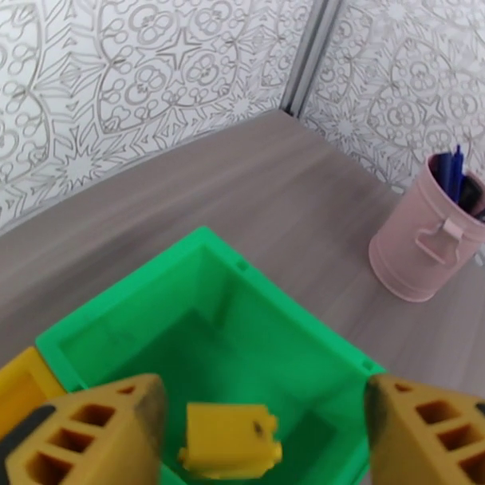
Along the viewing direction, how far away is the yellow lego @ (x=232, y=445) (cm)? ~13 cm
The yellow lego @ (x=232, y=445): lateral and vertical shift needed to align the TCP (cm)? left: 1 cm, down: 7 cm
